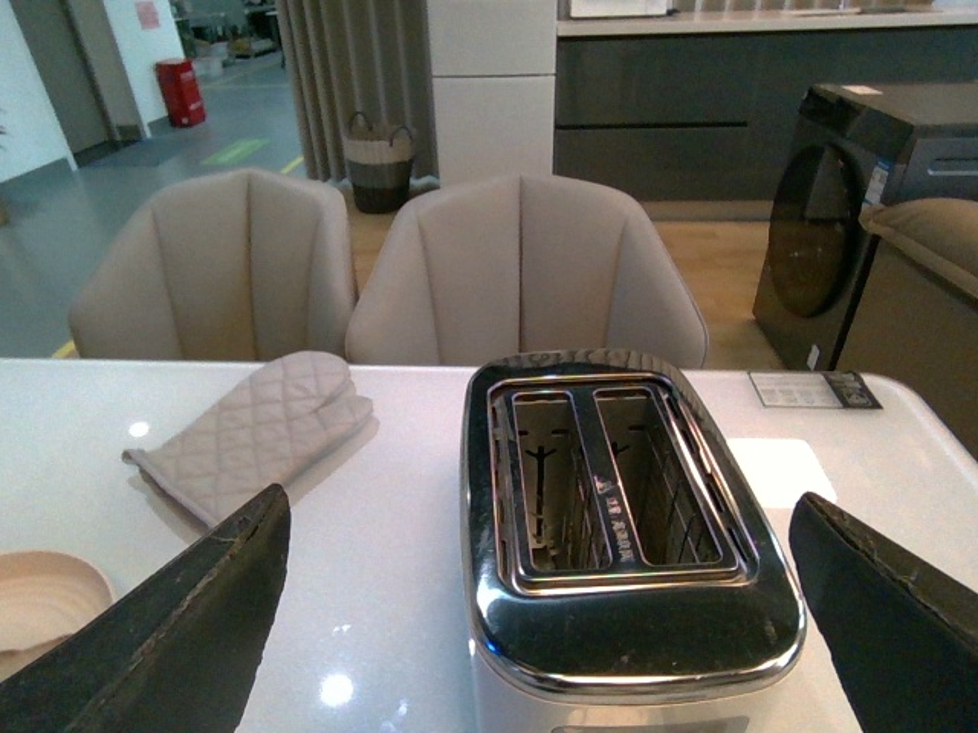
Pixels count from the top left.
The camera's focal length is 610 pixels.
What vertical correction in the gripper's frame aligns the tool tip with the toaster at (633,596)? 15.2 centimetres down
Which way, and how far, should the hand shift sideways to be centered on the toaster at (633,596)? 5.6 centimetres right
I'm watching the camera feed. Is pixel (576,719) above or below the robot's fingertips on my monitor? Below
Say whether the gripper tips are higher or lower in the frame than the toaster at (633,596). Higher
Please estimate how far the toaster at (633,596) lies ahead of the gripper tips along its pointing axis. Around 10.9 centimetres
